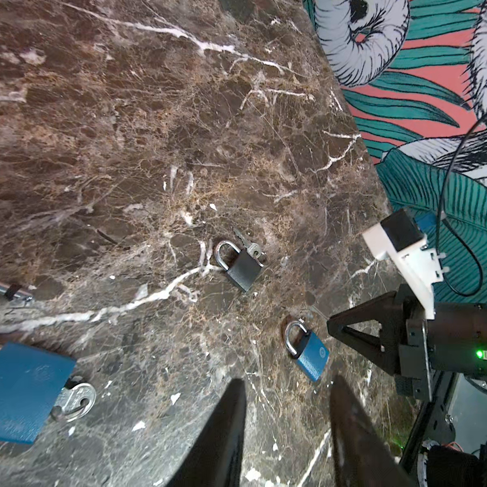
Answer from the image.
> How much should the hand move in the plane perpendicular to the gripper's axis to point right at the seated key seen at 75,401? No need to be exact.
13 centimeters left and 8 centimeters down should do it.
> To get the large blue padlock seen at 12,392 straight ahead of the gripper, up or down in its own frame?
For pointing at the large blue padlock seen at 12,392, the required vertical shift in the gripper's own frame is down.
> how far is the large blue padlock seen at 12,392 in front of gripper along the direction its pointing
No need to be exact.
Still 4 centimeters.
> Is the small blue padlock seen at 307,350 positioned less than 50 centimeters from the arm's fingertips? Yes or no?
Yes.
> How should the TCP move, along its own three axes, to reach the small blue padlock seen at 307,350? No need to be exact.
The hand-frame displacement from the fingertips to the small blue padlock seen at 307,350 is 3 centimeters right, 15 centimeters down and 15 centimeters forward.
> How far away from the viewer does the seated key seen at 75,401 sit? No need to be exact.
18 centimeters from the camera.
